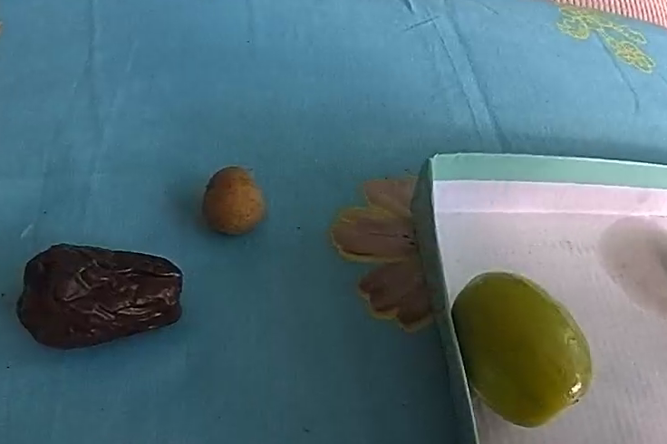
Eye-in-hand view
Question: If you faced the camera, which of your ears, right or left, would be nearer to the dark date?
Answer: Right.

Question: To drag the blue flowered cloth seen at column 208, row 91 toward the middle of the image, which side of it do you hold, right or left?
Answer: Right.

